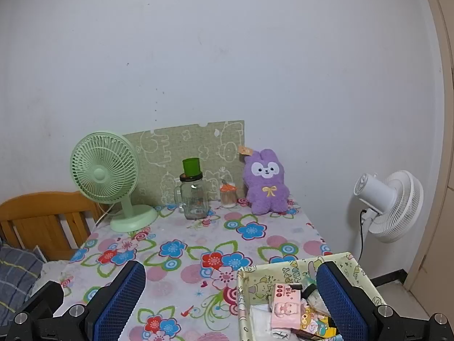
If a camera's view just spans the pink tissue pack, would the fuzzy purple plush bunny at that same distance fit inside it too?
No
If something struck the white floor fan on its right as seen in the photo, would the white floor fan move toward the middle or the edge of the frame?
The middle
Imagine a barrier running down the right edge of the frame. Which would be nearer to it sideways, the white floor fan or the pink tissue pack?
The white floor fan
If pixel rows were numbered from the bottom of the photo upward, which of the pink tissue pack or the white floor fan would sit on a lower-numbered row?
The pink tissue pack
With only a small cloth at hand, which would be easier to cover completely, the fuzzy purple plush bunny or the pink tissue pack?
The pink tissue pack
If the gripper ignored the item closer to the image's bottom edge, which of the pink tissue pack or the white floor fan would it pick?
The white floor fan
